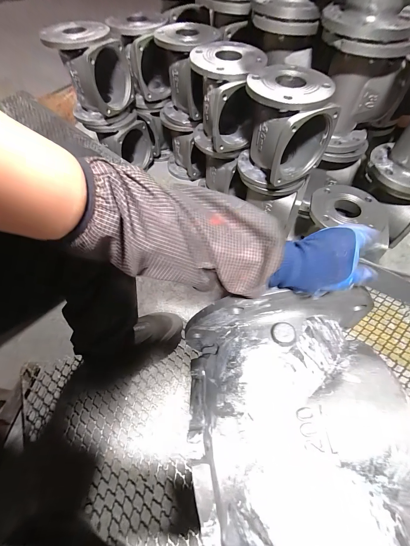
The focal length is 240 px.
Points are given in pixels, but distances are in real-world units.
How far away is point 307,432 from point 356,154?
716mm

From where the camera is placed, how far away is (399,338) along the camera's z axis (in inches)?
23.85

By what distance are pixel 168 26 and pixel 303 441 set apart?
0.977 meters

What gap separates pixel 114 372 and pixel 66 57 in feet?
2.687

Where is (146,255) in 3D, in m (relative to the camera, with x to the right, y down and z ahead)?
(-0.060, -0.017, 0.255)

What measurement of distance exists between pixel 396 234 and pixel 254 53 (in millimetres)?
588

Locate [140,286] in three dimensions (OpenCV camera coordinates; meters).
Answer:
(-0.186, 0.041, 0.713)

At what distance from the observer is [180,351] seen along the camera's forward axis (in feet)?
1.995

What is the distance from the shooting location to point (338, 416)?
0.897 feet

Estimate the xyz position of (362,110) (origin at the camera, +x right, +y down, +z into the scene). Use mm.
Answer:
(394, -402, 608)

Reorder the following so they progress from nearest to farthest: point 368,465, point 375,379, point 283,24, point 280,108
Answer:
1. point 368,465
2. point 375,379
3. point 280,108
4. point 283,24

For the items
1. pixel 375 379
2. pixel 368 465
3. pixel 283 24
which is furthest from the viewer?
pixel 283 24

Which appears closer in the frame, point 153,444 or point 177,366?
point 153,444

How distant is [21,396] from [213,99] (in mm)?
795

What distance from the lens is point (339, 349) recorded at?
0.339 m

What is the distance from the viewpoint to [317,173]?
74.0 cm

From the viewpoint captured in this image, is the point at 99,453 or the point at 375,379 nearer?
the point at 375,379

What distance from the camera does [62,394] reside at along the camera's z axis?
556 mm

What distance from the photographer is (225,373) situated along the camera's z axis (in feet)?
1.118

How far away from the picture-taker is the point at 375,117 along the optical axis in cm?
63.4

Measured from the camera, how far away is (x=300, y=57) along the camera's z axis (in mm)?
635

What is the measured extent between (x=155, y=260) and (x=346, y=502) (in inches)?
12.73

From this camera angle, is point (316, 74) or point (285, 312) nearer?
point (285, 312)
